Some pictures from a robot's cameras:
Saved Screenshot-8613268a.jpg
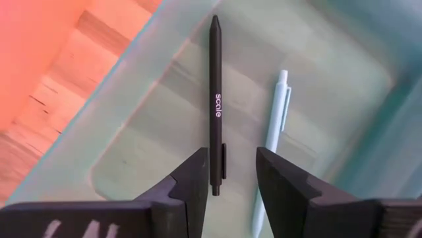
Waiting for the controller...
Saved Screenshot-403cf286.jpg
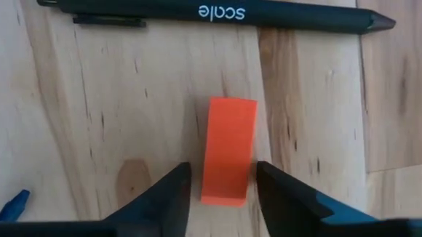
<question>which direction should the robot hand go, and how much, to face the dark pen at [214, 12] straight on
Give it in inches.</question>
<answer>0.2 inches to the left; 2.6 inches up</answer>
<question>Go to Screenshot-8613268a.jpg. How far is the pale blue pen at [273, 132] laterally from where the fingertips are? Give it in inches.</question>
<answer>1.5 inches to the right</answer>
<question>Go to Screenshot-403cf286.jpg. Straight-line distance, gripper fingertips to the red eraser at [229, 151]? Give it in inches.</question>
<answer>about 0.7 inches</answer>
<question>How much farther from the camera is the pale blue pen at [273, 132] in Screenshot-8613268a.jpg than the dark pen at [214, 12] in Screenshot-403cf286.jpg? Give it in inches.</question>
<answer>3.6 inches</answer>
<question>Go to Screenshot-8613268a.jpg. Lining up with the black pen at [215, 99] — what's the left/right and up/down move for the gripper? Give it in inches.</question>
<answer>0.4 inches to the left; 0.4 inches up</answer>
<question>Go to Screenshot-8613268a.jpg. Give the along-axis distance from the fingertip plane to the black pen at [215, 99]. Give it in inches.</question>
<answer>about 2.9 inches</answer>
